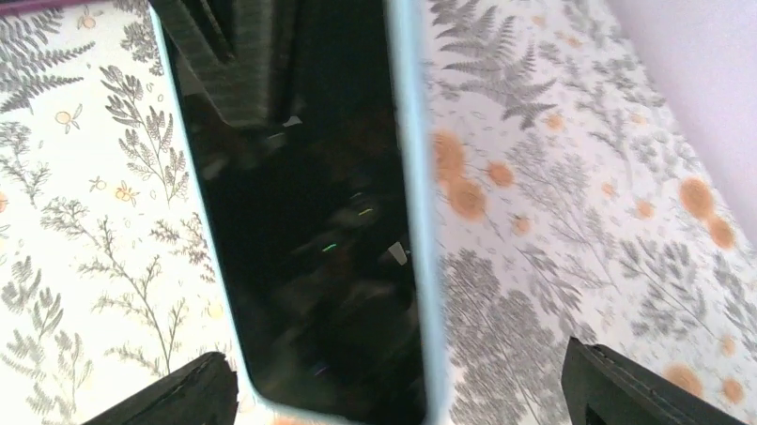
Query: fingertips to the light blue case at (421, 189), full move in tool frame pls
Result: 0.3 cm right, 3.8 cm up and 2.2 cm forward
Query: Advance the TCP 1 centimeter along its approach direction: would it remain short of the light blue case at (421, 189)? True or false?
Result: True
